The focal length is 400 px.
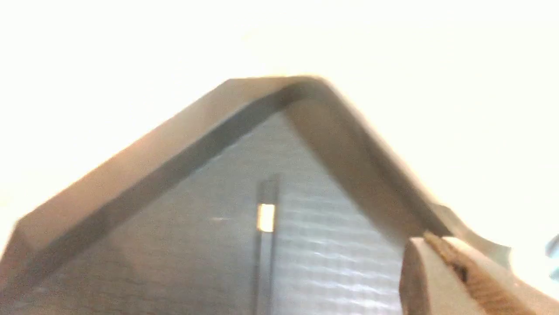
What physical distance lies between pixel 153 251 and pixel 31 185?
0.109 m

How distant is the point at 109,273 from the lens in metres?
0.301

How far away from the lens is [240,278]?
0.310m

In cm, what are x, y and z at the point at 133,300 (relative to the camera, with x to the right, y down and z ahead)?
(-11.5, 10.1, 29.7)

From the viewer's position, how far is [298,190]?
334mm

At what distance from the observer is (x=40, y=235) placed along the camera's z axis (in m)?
0.300

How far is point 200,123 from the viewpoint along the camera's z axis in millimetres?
330

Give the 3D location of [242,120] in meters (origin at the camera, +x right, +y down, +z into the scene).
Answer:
(-0.039, -0.038, 0.336)

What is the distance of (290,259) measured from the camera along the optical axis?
1.044ft

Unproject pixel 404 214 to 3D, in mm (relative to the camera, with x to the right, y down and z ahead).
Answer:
(99, 42, 336)

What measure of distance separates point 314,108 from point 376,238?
124 mm

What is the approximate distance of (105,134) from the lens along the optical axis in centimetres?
32.7

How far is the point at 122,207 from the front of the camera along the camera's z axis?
312 mm

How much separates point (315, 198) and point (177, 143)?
0.402 feet

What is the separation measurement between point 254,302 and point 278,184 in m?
0.095

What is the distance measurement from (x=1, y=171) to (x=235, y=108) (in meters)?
0.190

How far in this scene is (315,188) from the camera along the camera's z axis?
1.101 ft

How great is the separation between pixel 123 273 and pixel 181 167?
0.091m
